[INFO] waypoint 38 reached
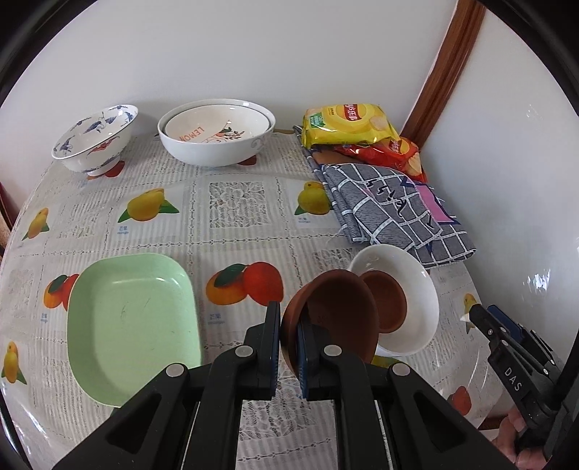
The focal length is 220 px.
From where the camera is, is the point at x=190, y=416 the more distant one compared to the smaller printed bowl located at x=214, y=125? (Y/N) N
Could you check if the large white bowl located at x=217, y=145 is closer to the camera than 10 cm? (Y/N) N
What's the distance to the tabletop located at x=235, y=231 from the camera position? 27.2 cm
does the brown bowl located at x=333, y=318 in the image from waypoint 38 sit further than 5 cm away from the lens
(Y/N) Y
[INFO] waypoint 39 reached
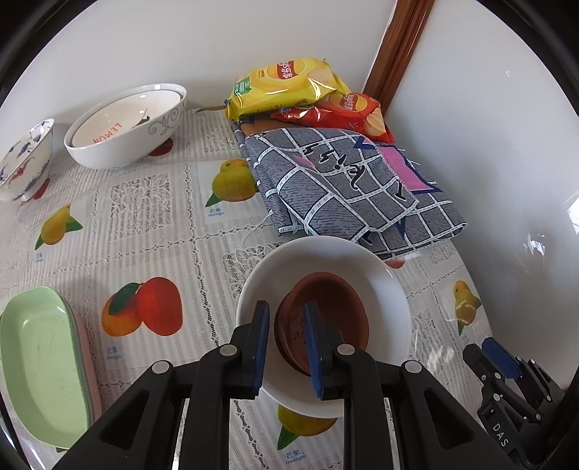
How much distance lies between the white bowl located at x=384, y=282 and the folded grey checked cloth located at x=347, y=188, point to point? 12.2 cm
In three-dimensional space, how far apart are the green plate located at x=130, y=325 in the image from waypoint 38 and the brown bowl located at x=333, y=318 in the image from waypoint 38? 18.9 cm
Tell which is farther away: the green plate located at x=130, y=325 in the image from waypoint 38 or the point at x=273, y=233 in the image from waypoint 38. The point at x=273, y=233 in the image from waypoint 38
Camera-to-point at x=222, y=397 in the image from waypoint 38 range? 5.1 cm
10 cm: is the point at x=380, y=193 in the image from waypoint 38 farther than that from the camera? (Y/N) Y
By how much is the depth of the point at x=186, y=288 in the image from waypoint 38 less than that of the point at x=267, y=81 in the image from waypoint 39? 7.9 cm
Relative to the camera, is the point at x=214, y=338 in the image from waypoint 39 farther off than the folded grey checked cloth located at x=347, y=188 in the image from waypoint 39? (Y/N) N
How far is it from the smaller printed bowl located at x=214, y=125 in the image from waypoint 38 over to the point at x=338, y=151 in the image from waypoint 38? 25.5 cm
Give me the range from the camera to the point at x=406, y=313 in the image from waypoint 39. 14.3 cm
